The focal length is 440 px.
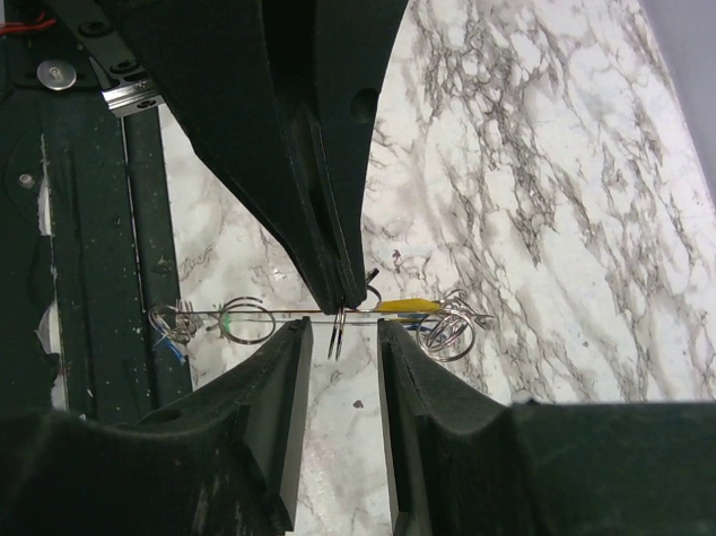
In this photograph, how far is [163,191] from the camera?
0.403m

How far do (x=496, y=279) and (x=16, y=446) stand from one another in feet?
1.586

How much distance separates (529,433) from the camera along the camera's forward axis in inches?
1.22

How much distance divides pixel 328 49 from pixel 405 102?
0.443m

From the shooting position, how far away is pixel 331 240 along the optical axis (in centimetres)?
13.5

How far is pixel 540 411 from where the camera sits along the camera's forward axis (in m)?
0.032

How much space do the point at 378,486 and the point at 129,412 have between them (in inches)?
8.76

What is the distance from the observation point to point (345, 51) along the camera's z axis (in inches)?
3.50

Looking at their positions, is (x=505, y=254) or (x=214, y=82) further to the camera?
(x=505, y=254)

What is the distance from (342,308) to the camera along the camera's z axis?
0.517ft

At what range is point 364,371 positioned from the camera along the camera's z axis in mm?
415

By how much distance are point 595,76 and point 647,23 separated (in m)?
0.168

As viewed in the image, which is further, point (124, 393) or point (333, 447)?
point (333, 447)

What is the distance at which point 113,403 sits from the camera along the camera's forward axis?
351mm

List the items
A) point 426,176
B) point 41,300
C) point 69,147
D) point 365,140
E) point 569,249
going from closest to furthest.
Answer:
point 365,140
point 41,300
point 69,147
point 426,176
point 569,249

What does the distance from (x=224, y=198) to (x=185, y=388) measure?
17.4 cm

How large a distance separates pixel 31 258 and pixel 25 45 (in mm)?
194

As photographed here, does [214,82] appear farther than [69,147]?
No

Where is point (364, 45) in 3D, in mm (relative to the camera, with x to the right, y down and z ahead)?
(1, -45, 90)

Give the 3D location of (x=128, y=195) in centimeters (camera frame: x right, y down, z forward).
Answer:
(-20.5, -6.4, 39.4)

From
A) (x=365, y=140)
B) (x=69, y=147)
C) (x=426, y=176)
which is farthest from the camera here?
(x=426, y=176)

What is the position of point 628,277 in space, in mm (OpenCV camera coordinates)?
(334, 11, 540)

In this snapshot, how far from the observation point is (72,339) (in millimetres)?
352
